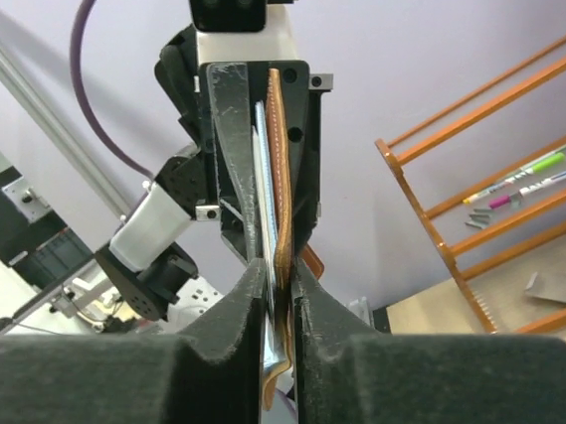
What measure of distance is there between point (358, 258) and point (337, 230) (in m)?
0.07

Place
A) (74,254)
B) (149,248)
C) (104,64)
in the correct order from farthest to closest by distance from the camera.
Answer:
1. (74,254)
2. (104,64)
3. (149,248)

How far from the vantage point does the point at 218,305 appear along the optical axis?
9.7 cm

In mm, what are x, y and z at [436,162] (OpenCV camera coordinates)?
(261, -84, 668)

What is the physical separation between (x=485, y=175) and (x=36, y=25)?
799mm

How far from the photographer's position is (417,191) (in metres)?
0.70

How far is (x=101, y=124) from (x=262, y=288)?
71.0cm

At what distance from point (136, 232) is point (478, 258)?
568mm

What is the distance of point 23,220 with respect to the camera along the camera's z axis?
108.8cm

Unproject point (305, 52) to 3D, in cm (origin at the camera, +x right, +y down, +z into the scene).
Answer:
(3.6, -25.3, 62.4)

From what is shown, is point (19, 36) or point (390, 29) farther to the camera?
point (19, 36)

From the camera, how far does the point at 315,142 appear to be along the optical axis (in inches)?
9.73

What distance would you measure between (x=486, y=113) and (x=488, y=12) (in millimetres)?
200

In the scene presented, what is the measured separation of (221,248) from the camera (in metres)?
0.80

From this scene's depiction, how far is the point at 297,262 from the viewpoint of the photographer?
13.6 centimetres

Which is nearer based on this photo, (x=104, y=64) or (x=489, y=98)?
(x=489, y=98)

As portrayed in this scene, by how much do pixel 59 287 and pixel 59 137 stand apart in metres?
0.61

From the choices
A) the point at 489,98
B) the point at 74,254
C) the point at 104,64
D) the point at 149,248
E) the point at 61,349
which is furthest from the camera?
the point at 74,254

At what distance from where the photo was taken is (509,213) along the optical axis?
514mm

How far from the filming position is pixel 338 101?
25.66 inches

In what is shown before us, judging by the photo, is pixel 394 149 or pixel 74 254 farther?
pixel 74 254

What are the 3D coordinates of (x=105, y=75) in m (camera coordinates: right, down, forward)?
(-0.307, -0.236, 0.678)

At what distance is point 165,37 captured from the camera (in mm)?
631
